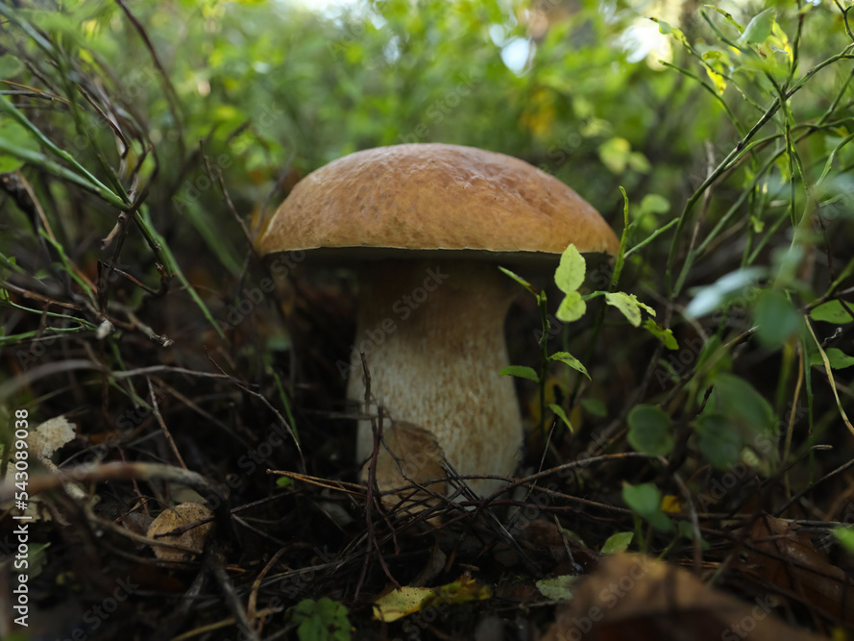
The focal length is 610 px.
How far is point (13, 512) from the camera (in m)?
0.19
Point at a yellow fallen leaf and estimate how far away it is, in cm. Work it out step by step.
Position in the image: (427, 599)
Opposite edges: (374, 608), (488, 587)
Apparent span = √((488 − 374)² + (608 − 587)²) = 116 px
Real span ≈ 3.5 cm
Depth = focal length × real span ÷ apparent span = 610 × 3.5 ÷ 116 = 18.4 cm
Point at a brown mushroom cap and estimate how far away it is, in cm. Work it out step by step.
Position in the image: (436, 207)
Opposite edges: (280, 207), (609, 227)
Apparent span = √((609 − 280)² + (227 − 207)²) = 330 px
Real span ≈ 11.8 cm
Depth = focal length × real span ÷ apparent span = 610 × 11.8 ÷ 330 = 21.8 cm
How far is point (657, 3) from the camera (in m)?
0.37
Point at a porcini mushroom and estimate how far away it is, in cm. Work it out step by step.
Position in the image: (436, 290)
Opposite edges: (427, 143), (479, 495)
Apparent span = √((479 − 427)² + (495 − 143)²) = 356 px
Real span ≈ 14.1 cm
Depth = focal length × real span ÷ apparent span = 610 × 14.1 ÷ 356 = 24.2 cm
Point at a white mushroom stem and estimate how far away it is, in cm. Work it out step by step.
Position in the image: (437, 366)
Opposite edges: (414, 260), (477, 493)
Apparent span = √((477 − 414)² + (493 − 260)²) = 241 px
Real span ≈ 10.3 cm
Depth = focal length × real span ÷ apparent span = 610 × 10.3 ÷ 241 = 26.1 cm
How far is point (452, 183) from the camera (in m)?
0.22
